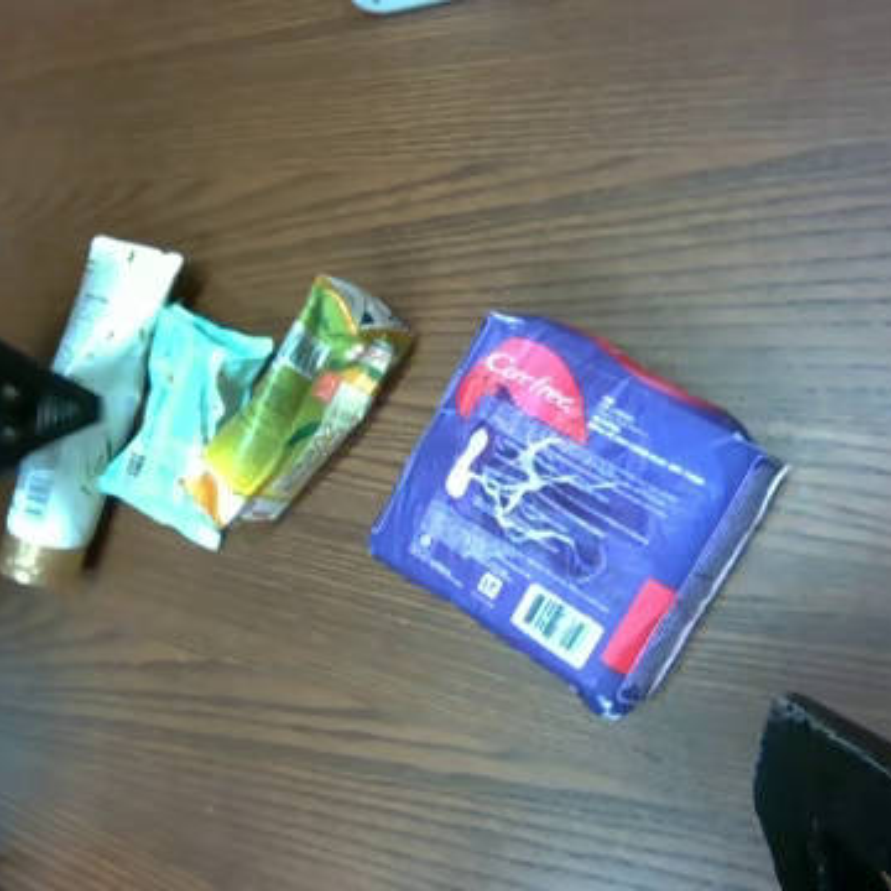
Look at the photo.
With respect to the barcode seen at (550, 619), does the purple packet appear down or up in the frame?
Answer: Up.
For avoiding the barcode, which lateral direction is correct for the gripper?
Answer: Left.
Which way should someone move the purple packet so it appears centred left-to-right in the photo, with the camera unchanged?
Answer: Left.
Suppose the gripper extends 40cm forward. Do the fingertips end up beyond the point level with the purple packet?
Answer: Yes.
